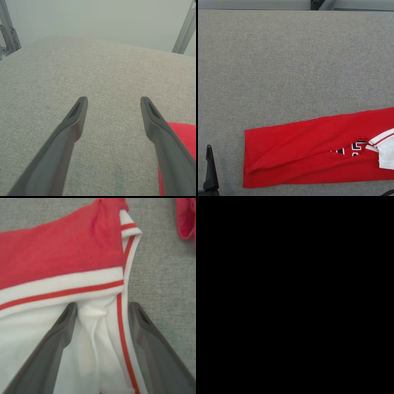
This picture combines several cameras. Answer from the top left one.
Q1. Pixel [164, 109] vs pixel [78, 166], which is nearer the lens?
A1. Pixel [78, 166].

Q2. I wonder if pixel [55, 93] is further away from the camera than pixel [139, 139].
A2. Yes.

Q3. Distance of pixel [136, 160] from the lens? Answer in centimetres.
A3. 16 centimeters.

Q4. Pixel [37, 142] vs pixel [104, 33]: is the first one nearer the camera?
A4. Yes.

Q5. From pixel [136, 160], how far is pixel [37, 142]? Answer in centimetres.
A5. 13 centimeters.

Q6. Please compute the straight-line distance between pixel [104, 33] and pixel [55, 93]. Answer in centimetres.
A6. 57 centimeters.

